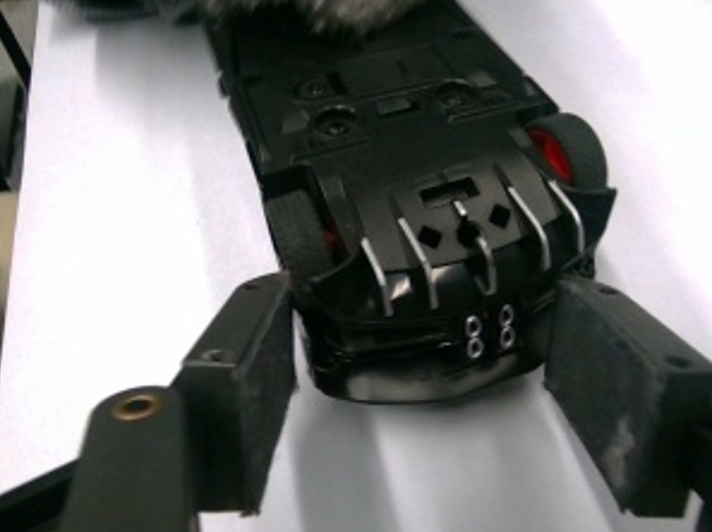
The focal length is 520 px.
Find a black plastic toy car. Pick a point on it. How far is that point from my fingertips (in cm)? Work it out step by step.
Where the fingertips would meet: pixel (412, 301), depth: about 11.2 cm
Black plastic toy car: pixel (439, 197), depth: about 9.4 cm
Ahead = object depth - fingertip depth = 9.4 - 11.2 = -1.8 cm
Right of the fingertips: about 0.4 cm
Down from the fingertips: about -2.0 cm
Straight-line distance = sqrt(ahead^2 + right^2 + down^2) = sqrt((-1.8)^2 + 0.4^2 + (-2.0)^2) = 2.7 cm
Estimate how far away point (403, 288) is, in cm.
8.5
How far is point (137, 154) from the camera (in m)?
0.164
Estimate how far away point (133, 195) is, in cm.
15.6
